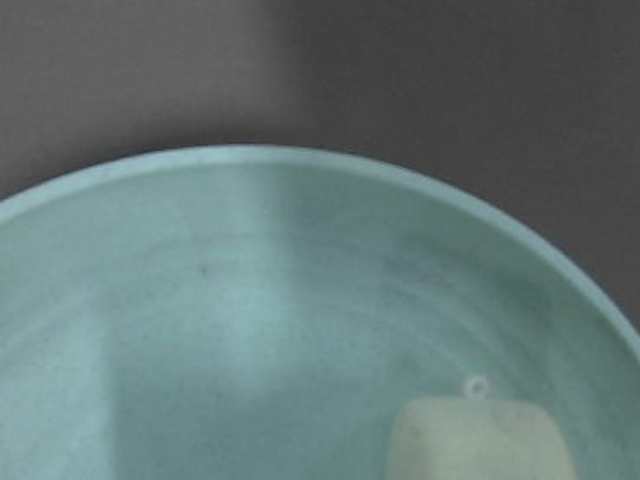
1. How much distance separates the camera from the spot at (139, 163) (centimeters)?
14.9 centimeters
2. The spot at (604, 174): less than 13 centimeters from camera? Reply YES or NO.
NO
3. Find the distance between the spot at (184, 90) and the camera. (in centimeters)
17.4 centimeters
4. Camera-to-spot at (604, 156) range (centimeters)?
18.4 centimeters
5. How far into the scene is the spot at (469, 30), counting from the camera (centimeters)?
17.9 centimeters
6. What distance separates the spot at (139, 163) from the spot at (531, 347) (centimeters)?
9.0 centimeters
7. Can you estimate how far the spot at (604, 174) is from the spot at (604, 156) (centimeters)?
0.4 centimeters
